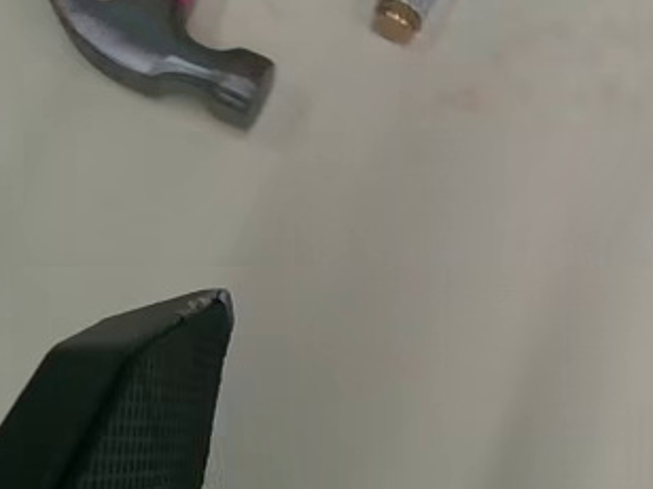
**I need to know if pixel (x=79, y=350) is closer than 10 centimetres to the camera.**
yes

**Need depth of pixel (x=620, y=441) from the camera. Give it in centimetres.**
21.3 centimetres

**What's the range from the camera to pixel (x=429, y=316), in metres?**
0.222 metres

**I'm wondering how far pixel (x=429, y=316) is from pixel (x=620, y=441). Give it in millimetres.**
61 millimetres

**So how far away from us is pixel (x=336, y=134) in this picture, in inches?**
9.3 inches

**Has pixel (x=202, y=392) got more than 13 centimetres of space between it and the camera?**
no

